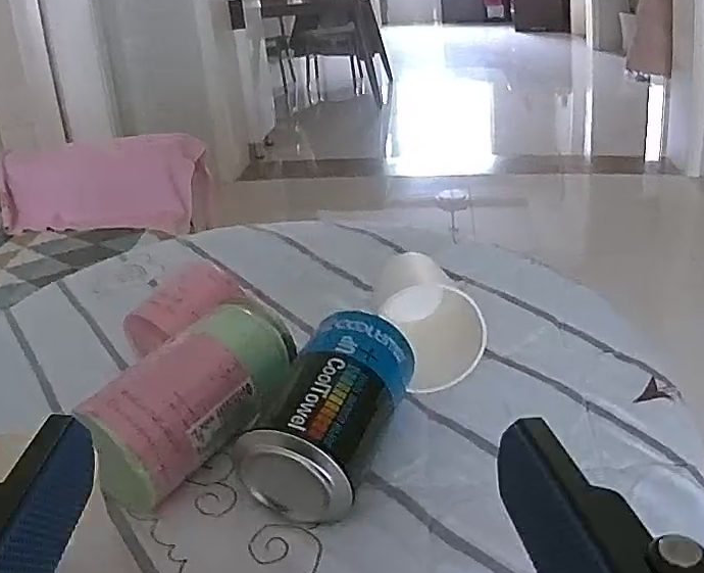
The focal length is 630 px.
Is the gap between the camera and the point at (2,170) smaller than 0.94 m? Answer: no
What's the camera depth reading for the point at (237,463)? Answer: 0.30 m
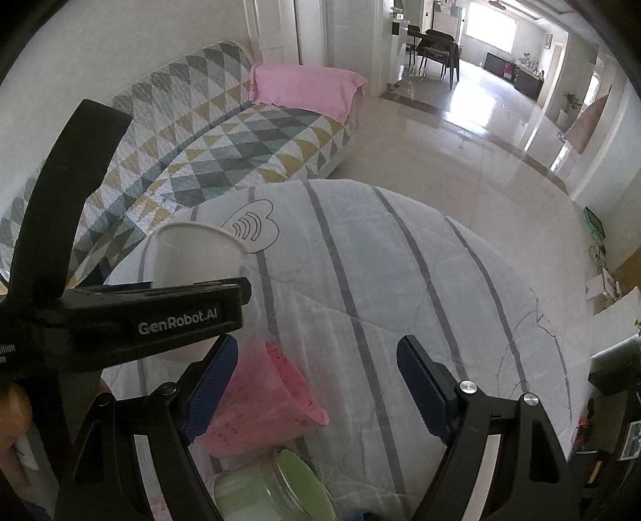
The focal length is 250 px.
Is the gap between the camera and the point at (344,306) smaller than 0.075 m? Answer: no
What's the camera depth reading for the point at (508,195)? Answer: 1.29 m
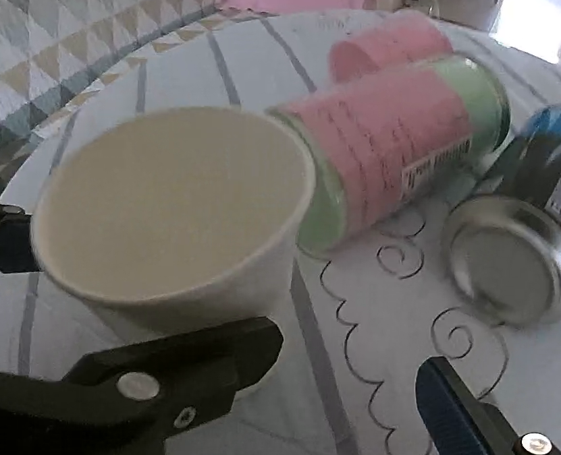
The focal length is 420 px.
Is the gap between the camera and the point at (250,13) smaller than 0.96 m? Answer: no
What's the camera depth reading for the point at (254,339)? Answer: 0.09 m
